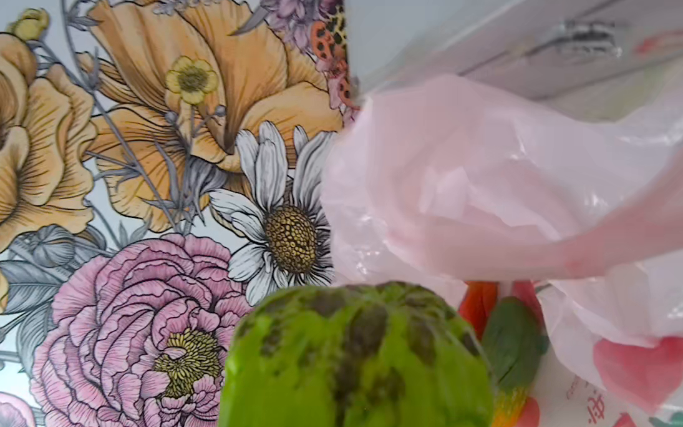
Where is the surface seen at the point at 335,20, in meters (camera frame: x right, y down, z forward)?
(-0.008, -0.265, 0.624)

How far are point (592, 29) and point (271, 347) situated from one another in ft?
0.528

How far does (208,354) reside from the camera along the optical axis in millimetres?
619

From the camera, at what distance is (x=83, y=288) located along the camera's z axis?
556 mm

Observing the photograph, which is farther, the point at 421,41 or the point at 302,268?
the point at 302,268

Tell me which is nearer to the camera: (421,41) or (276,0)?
(421,41)

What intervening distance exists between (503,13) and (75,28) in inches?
21.96

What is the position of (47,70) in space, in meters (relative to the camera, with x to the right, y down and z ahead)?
(-0.354, -0.160, 0.518)

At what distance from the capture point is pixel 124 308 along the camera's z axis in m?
0.575

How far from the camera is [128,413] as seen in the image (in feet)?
1.941

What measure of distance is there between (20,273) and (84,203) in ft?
0.353

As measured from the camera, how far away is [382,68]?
8.58 inches

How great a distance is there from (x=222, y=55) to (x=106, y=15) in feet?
0.461

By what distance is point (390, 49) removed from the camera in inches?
8.17

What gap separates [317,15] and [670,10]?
0.532 m

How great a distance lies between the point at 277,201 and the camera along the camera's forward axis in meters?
0.628

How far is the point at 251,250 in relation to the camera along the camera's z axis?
0.624 m

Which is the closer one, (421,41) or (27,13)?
(421,41)

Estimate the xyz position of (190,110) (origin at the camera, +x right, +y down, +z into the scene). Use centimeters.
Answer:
(-20.3, -12.9, 57.5)

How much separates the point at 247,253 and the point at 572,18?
538mm

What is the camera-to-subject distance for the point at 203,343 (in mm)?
616
